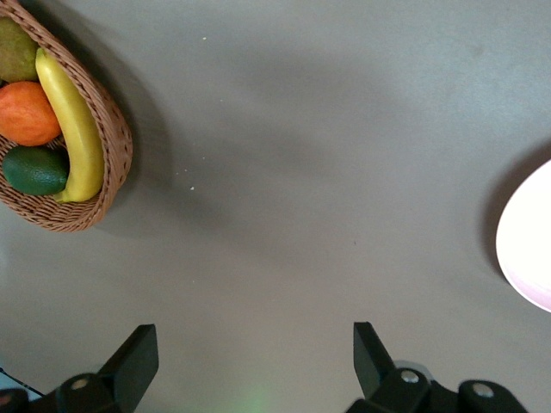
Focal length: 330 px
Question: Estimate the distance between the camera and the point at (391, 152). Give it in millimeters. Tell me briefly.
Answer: Close to 354 millimeters.

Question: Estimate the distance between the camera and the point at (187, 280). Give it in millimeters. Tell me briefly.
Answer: Close to 500 millimeters.

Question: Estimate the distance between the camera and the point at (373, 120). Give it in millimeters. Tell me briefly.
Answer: Close to 347 millimeters.

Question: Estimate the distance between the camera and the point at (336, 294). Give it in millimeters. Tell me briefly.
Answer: Close to 439 millimeters.

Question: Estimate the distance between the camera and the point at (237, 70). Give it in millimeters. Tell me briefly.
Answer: Close to 363 millimeters.

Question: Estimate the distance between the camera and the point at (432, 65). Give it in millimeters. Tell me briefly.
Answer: Close to 314 millimeters.

